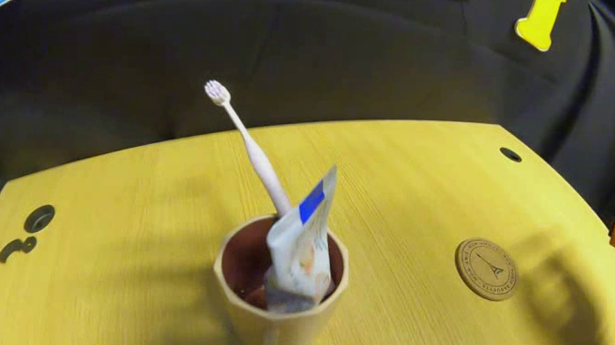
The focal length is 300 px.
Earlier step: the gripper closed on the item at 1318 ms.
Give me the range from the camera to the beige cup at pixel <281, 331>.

5.3 inches

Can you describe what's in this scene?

A light, faceted cup with a brown inside stands on a yellow wood-grain desktop, holding a white toothbrush and a crumpled tube with a blue patch. A round brown coaster with a tower design lies to the right, and dark fabric hangs behind the desk.

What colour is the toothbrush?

White

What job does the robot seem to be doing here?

Probably putting toothbrushing items in a cup, or taking them out

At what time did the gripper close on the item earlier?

1318 ms

